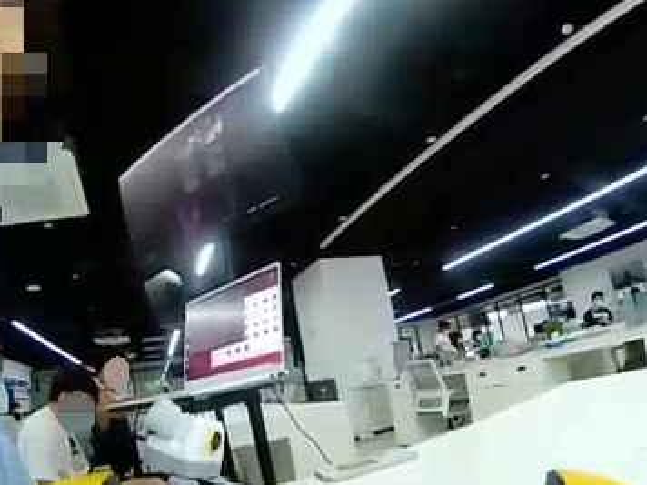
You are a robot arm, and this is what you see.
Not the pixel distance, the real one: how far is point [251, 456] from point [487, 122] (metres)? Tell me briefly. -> Around 3.06 m, point to point.
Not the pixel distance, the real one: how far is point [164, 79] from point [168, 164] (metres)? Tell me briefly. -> Around 1.51 m, point to point.
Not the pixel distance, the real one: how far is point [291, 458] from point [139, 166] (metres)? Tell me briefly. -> Around 1.65 m, point to point.
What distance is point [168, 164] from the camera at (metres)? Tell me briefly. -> It's about 0.96 m away.
